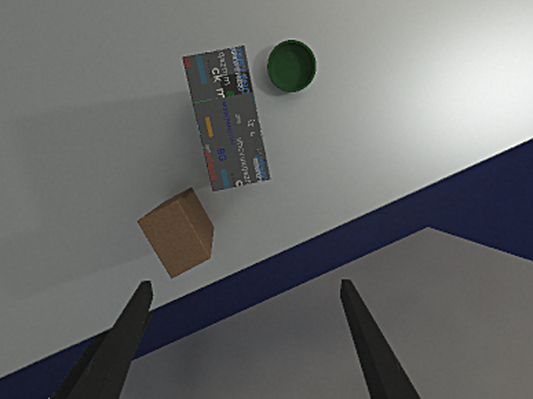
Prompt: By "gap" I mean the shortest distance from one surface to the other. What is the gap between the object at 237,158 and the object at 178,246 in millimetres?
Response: 29 millimeters

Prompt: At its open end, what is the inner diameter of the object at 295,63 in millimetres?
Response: 51 millimeters

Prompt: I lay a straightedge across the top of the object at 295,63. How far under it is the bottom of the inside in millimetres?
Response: 12 millimeters

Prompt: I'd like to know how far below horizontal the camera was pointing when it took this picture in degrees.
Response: 81°

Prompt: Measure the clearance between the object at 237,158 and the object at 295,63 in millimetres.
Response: 37 millimeters

